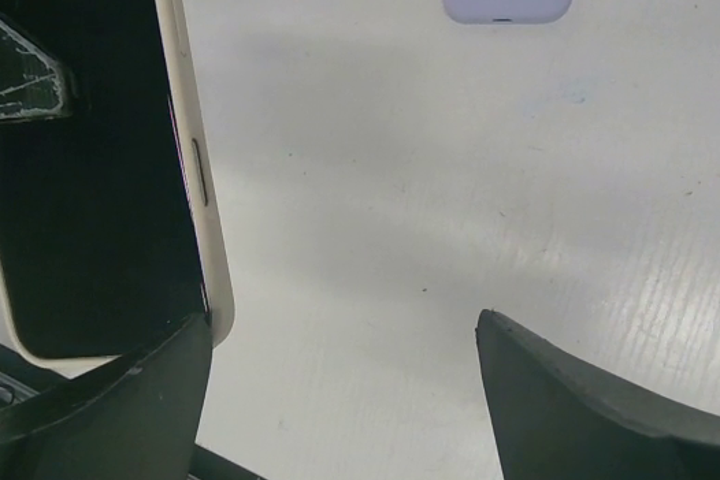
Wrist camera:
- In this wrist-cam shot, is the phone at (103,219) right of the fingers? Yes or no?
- no
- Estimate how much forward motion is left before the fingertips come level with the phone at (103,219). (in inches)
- 1 inch
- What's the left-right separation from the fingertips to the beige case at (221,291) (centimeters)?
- left: 3 centimeters
